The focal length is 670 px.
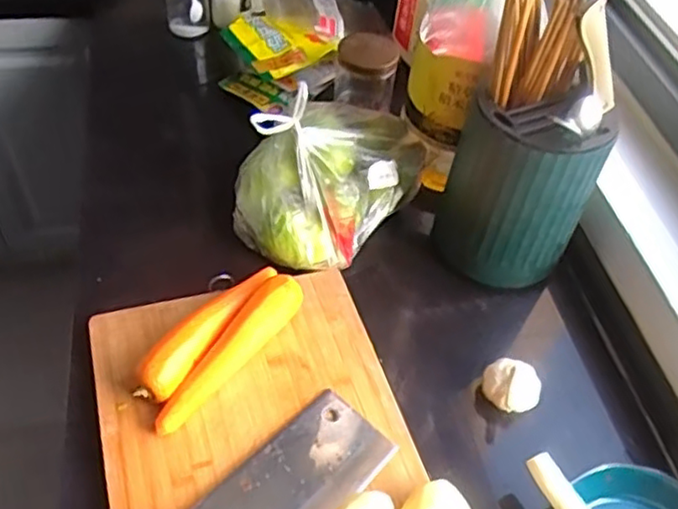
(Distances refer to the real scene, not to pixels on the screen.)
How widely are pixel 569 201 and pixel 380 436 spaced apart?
30.1 centimetres

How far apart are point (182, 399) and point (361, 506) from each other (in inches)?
7.27

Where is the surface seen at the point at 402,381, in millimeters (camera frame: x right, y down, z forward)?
(66, 133, 700)

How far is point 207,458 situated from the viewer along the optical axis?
59.2cm

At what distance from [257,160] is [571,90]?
0.35m

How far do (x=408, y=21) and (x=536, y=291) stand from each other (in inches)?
18.72

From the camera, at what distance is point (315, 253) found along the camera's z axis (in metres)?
0.72

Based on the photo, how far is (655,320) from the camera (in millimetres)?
679

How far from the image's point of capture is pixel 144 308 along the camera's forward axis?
685 mm

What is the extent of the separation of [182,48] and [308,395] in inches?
24.43

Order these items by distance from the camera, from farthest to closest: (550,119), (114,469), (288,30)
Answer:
(288,30) > (550,119) > (114,469)

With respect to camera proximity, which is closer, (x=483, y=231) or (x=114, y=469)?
(x=114, y=469)

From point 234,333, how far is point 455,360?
0.803 feet

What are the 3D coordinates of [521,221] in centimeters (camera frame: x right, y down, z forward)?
(18.7, -3.4, 68.9)

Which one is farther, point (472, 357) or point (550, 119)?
point (472, 357)

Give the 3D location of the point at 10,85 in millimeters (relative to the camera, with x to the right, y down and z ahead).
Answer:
(-541, -278, 1105)

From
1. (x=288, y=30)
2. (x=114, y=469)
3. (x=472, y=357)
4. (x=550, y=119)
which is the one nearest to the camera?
(x=114, y=469)

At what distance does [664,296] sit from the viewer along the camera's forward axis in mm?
668

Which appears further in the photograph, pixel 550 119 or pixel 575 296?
pixel 575 296

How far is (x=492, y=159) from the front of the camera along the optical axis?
0.67 meters

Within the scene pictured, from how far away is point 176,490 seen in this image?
573 millimetres

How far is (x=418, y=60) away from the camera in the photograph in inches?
30.60

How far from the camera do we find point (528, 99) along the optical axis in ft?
2.30
